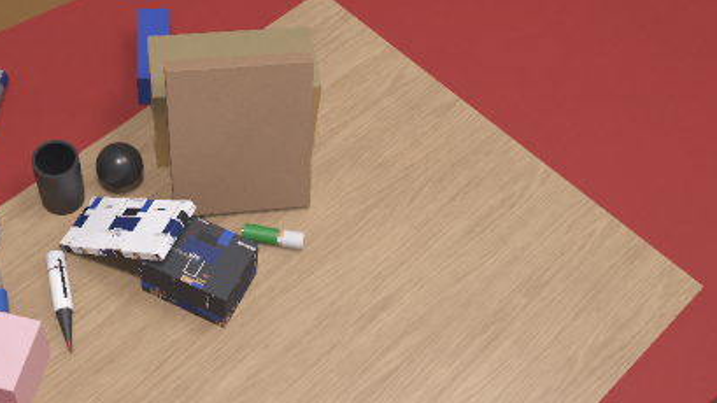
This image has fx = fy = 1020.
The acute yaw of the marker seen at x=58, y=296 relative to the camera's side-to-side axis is 73 degrees.
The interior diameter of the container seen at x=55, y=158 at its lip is 3 centimeters.
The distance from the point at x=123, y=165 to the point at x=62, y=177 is 5 centimeters.
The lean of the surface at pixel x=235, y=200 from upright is 23 degrees.
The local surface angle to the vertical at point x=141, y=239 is 57 degrees.
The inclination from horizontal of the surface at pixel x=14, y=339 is 0 degrees.
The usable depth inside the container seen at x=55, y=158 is 5 centimeters.
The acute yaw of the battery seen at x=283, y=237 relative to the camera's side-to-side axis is 7 degrees.
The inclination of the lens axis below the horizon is 56 degrees.
